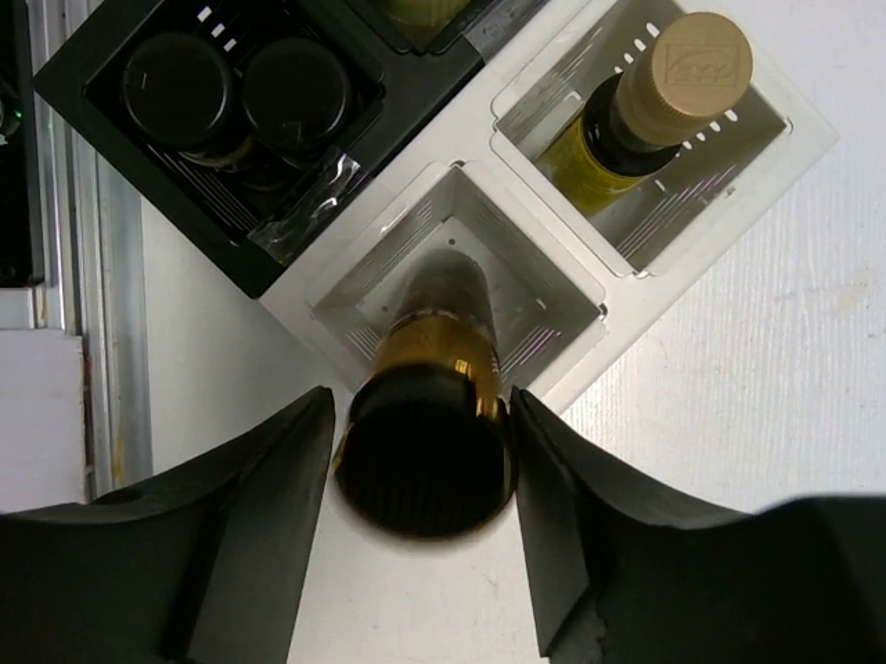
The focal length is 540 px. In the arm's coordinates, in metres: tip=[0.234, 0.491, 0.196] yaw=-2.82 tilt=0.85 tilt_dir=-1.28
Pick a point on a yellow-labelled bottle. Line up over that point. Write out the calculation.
Yellow-labelled bottle: pixel (690, 76)
Spot straight below the gripper: (420, 400)
Offset right in the image ≈ 0.071 m
Offset up in the image ≈ 0.087 m
Image right, in the arm's axes = (cos(yaw), sin(yaw)) = (cos(-2.82), sin(-2.82)) = (-0.949, -0.316)
Image up, in the arm's axes = (-sin(yaw), cos(yaw)) = (0.316, -0.949)
Move = offset right × image right + offset up × image up = 0.071 × (-0.949, -0.316) + 0.087 × (0.316, -0.949) = (-0.040, -0.105) m
Goal = tip + move = (0.234, 0.491) + (-0.040, -0.105) = (0.194, 0.386) m
Length of the move = √((-0.040)² + (-0.105)²) = 0.112 m
Lined up before the move (within 0.02 m)? 0.112 ≥ 0.02, so no
